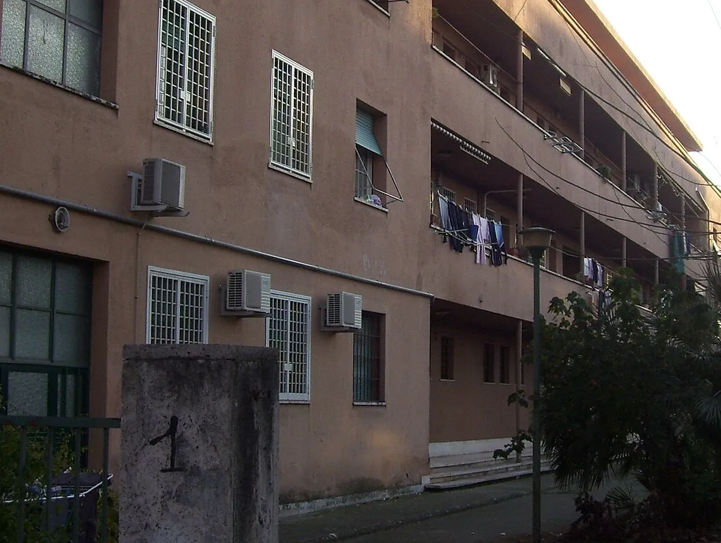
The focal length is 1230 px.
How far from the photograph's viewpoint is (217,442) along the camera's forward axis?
16.5 ft

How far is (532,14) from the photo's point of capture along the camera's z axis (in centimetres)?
2811

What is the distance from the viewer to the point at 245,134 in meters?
15.9

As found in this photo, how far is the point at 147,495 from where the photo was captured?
516 centimetres

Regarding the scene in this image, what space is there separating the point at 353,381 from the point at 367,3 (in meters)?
6.00

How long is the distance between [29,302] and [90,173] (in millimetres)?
1505

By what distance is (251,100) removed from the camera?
16.1 meters

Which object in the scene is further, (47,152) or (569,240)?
(569,240)

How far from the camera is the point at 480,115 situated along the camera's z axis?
24698mm

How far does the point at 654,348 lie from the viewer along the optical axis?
1218 centimetres

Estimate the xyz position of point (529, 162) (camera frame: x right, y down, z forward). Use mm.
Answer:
(3802, -2456, 27520)

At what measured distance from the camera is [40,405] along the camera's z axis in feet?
41.2

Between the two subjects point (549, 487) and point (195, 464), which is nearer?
point (195, 464)

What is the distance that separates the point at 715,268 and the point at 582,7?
2455cm

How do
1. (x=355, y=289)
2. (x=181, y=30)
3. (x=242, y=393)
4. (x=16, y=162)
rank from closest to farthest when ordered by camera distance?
(x=242, y=393) < (x=16, y=162) < (x=181, y=30) < (x=355, y=289)

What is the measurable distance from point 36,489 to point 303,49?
12631mm

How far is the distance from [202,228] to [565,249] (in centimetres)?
2308

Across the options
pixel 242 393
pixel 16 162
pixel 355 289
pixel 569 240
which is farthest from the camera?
pixel 569 240

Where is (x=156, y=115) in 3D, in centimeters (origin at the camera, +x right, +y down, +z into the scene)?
(-230, -176, 1401)

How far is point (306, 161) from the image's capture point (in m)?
17.6

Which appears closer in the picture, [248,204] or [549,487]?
[248,204]

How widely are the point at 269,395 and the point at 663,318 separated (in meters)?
8.25

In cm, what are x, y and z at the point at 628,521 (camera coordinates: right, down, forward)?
(275, 257, 1257)
